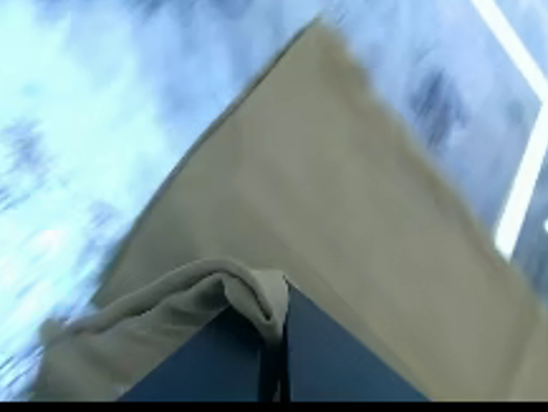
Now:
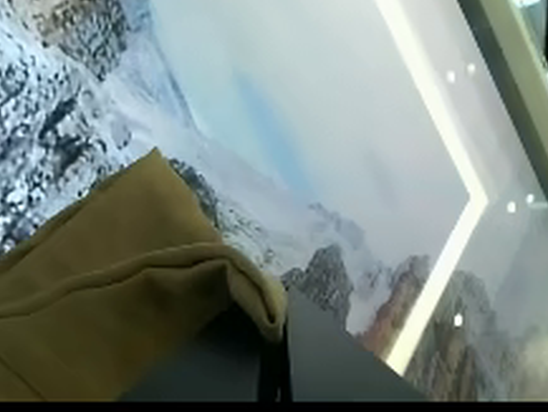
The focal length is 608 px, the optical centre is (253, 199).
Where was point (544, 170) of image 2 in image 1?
out of view
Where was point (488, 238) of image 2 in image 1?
out of view
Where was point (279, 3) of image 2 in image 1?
out of view
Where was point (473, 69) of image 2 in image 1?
out of view
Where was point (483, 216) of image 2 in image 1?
out of view
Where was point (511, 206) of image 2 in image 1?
out of view
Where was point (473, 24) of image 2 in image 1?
out of view
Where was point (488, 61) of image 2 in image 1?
out of view
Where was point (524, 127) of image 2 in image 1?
out of view
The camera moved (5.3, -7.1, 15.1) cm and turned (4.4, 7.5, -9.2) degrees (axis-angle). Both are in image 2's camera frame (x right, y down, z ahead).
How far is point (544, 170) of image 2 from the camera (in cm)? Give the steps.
Same point in image 1: out of view, so can't triangulate
Depth by eye ≈ 66.8 cm
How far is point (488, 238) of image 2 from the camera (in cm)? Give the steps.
Same point in image 1: out of view, so can't triangulate
Depth by eye ≈ 55.2 cm
